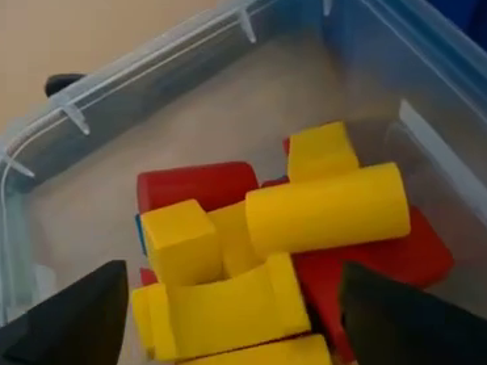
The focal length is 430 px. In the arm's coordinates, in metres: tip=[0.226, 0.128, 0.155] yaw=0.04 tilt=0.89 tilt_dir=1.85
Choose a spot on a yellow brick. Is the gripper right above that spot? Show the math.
Yellow brick: pixel (240, 260)
Going straight down, the gripper lands at: (270, 332)
Error right in the image ≈ -0.012 m
Error up in the image ≈ 0.033 m
Image right, in the arm's axes = (cos(yaw), sin(yaw)) = (cos(0.04), sin(0.04)) = (0.999, 0.040)
Image up, in the arm's axes = (-sin(yaw), cos(yaw)) = (-0.040, 0.999)
Move = error right × image right + error up × image up = -0.012 × (0.999, 0.040) + 0.033 × (-0.040, 0.999) = (-0.013, 0.032) m
Target = tip + move = (0.226, 0.128) + (-0.013, 0.032) = (0.213, 0.160) m
Length of the move = √((-0.013)² + 0.032²) = 0.035 m
Lined up (within 0.02 m)? 0.035 ≥ 0.02, so no
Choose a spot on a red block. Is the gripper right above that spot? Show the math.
Red block: pixel (217, 183)
Going straight down, the gripper lands at: (270, 332)
Error right in the image ≈ -0.022 m
Error up in the image ≈ 0.077 m
Image right, in the arm's axes = (cos(yaw), sin(yaw)) = (cos(0.04), sin(0.04)) = (0.999, 0.040)
Image up, in the arm's axes = (-sin(yaw), cos(yaw)) = (-0.040, 0.999)
Move = error right × image right + error up × image up = -0.022 × (0.999, 0.040) + 0.077 × (-0.040, 0.999) = (-0.025, 0.076) m
Target = tip + move = (0.226, 0.128) + (-0.025, 0.076) = (0.201, 0.204) m
Length of the move = √((-0.025)² + 0.076²) = 0.080 m
Lined up (within 0.02 m)? 0.080 ≥ 0.02, so no
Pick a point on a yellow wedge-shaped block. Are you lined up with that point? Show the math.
Yellow wedge-shaped block: pixel (322, 155)
Going straight down, the gripper lands at: (270, 332)
Error right in the image ≈ 0.029 m
Error up in the image ≈ 0.076 m
Image right, in the arm's axes = (cos(yaw), sin(yaw)) = (cos(0.04), sin(0.04)) = (0.999, 0.040)
Image up, in the arm's axes = (-sin(yaw), cos(yaw)) = (-0.040, 0.999)
Move = error right × image right + error up × image up = 0.029 × (0.999, 0.040) + 0.076 × (-0.040, 0.999) = (0.026, 0.077) m
Target = tip + move = (0.226, 0.128) + (0.026, 0.077) = (0.252, 0.205) m
Length of the move = √(0.026² + 0.077²) = 0.081 m
Lined up (within 0.02 m)? 0.081 ≥ 0.02, so no
